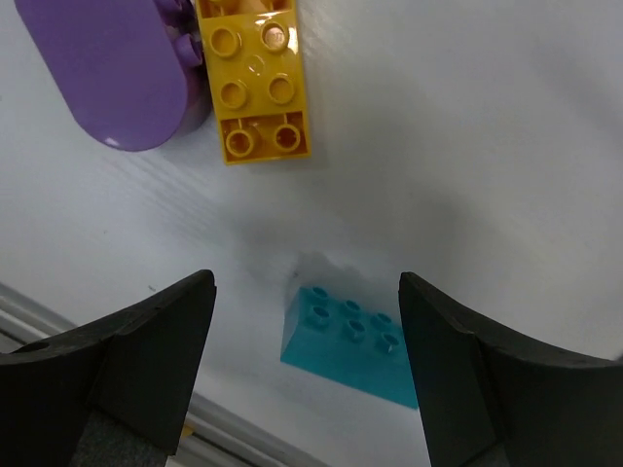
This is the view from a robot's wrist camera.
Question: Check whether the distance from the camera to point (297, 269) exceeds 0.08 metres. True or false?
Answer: True

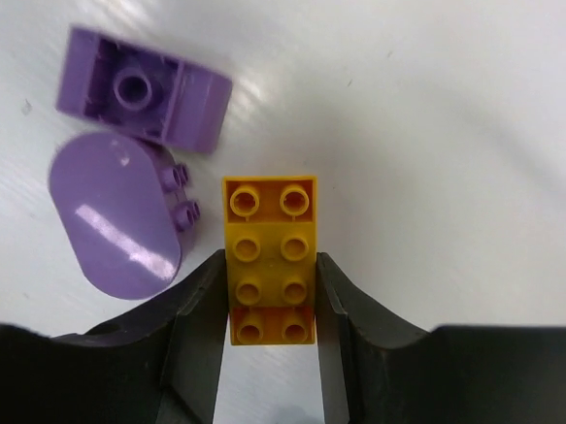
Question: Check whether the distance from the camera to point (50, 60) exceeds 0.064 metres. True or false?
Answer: True

